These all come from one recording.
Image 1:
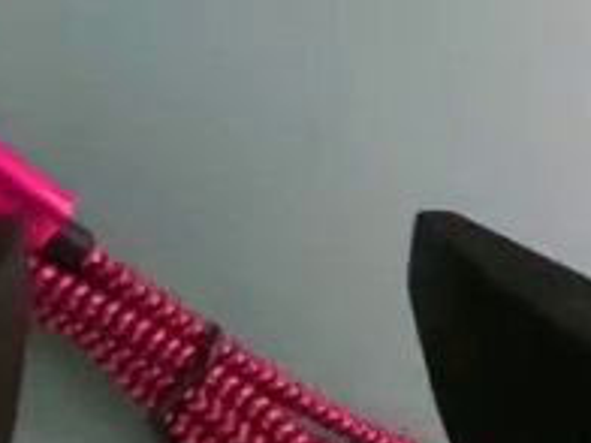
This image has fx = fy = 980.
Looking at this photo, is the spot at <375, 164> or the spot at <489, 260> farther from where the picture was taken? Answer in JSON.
{"estimate": "spot at <375, 164>"}
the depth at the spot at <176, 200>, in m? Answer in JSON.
{"estimate_m": 0.130}
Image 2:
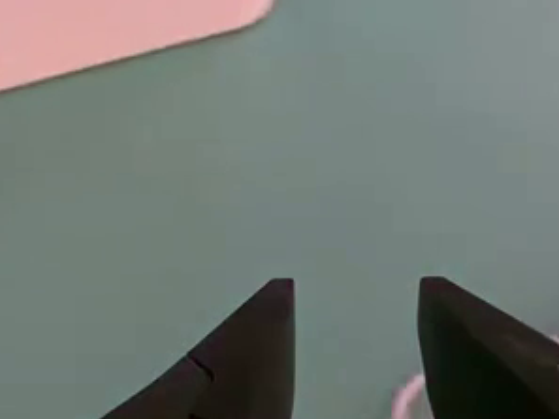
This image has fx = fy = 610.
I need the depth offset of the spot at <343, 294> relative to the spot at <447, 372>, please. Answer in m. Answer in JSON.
{"estimate_m": 0.124}
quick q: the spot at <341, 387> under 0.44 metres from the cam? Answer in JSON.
{"estimate": true}
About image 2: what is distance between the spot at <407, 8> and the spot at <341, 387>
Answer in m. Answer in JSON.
{"estimate_m": 0.182}
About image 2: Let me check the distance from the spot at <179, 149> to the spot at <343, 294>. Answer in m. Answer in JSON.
{"estimate_m": 0.093}
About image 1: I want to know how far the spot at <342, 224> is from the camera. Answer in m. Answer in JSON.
{"estimate_m": 0.140}
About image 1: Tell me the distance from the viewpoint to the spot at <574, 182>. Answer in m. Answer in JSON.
{"estimate_m": 0.159}
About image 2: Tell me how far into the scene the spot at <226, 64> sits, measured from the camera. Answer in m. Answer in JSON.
{"estimate_m": 0.277}
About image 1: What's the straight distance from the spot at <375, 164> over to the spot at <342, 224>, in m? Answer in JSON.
{"estimate_m": 0.010}
